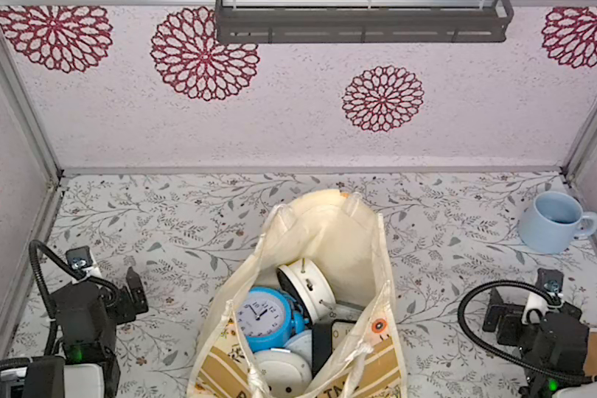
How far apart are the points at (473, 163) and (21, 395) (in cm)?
106.5
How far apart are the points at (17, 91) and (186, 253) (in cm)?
45.9
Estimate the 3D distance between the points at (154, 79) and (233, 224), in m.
0.329
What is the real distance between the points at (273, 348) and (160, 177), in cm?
56.3
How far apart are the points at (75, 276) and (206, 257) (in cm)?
33.0
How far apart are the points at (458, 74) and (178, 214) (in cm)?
64.2
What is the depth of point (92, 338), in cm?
72.5
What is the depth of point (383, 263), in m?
0.848
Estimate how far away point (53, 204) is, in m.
1.213
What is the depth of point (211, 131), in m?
1.198
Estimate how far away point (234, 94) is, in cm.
113.1
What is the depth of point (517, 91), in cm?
112.8
